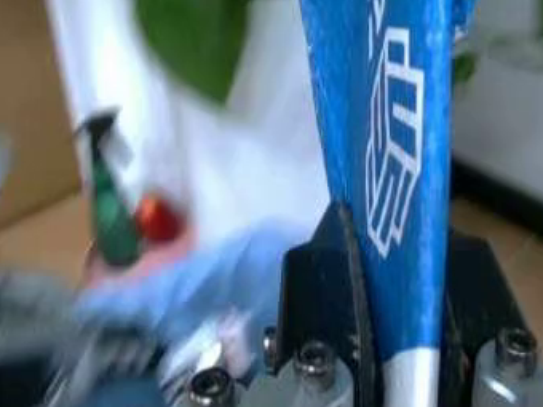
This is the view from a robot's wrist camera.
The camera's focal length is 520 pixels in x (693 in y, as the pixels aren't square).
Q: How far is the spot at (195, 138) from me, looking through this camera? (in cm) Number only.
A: 65.5
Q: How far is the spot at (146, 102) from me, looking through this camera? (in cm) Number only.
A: 94.7
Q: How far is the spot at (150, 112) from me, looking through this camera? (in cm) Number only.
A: 95.7
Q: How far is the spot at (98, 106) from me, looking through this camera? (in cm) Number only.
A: 98.1
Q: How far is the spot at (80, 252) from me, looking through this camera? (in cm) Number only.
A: 104.5
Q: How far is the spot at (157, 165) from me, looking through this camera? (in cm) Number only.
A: 99.6
